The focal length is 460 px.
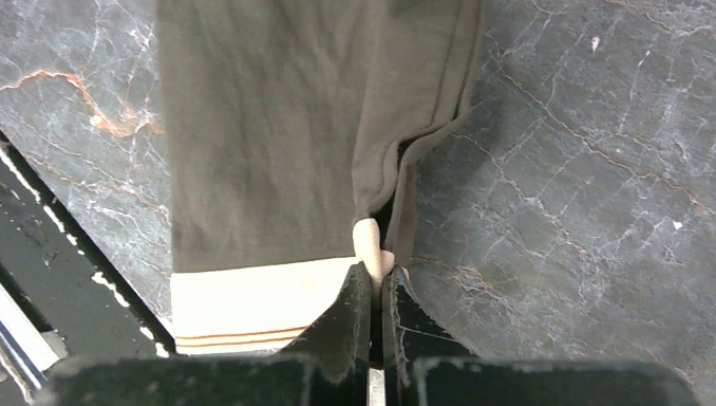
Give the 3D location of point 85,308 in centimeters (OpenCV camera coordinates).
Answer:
(-13.5, 5.2, 23.1)

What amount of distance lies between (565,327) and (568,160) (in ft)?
0.222

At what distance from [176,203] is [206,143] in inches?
1.25

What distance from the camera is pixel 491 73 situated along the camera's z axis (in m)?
0.192

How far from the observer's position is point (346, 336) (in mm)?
86

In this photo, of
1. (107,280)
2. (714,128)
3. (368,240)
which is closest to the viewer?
(368,240)

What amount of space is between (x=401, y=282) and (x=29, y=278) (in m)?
0.216

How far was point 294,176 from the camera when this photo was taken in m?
0.200

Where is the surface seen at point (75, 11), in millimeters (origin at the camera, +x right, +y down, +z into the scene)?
(-143, -97, 244)

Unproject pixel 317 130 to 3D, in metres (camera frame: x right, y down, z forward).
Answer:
(-0.017, -0.031, 0.198)

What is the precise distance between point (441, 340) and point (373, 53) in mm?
135

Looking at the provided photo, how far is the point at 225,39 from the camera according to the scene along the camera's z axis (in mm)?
208

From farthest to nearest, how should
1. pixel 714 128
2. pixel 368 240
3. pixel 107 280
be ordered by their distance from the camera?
pixel 107 280 > pixel 714 128 > pixel 368 240

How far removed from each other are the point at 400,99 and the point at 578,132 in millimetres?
74

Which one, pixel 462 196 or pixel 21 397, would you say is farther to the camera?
pixel 21 397

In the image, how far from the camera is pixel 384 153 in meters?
0.169

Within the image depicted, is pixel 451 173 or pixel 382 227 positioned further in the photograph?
pixel 451 173

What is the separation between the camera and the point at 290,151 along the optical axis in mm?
201

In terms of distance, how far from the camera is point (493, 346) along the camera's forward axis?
0.184 meters

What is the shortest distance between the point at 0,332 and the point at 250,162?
163 millimetres

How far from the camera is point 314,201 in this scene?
0.197m

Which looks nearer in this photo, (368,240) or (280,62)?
(368,240)

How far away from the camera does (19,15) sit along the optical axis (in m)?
0.252
